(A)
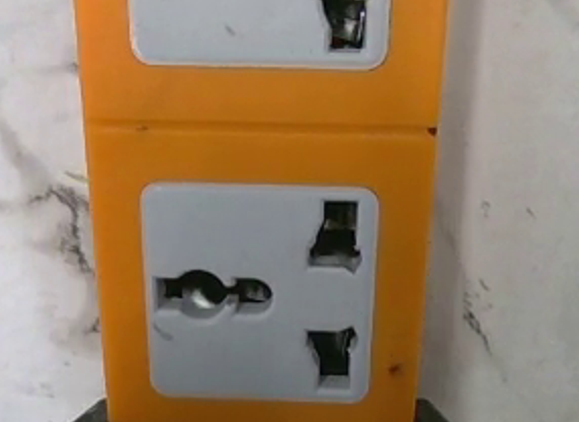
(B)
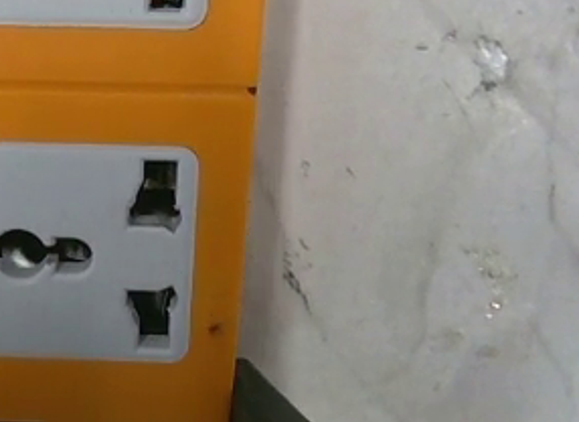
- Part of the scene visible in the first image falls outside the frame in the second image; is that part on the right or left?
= left
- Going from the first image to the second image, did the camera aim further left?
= no
